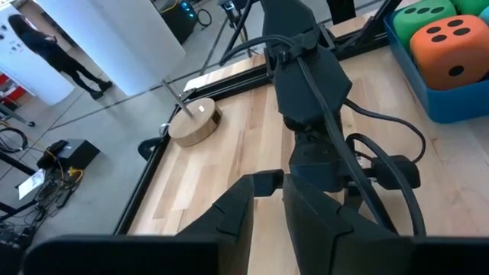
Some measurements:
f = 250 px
Along the gripper's pointing direction, would the orange-red die near [448, 43] lie beyond a 20 cm advance?
(A) No
(B) Yes
B
do i go right to grab the orange-red die near [448, 43]?
(A) Yes
(B) No
A
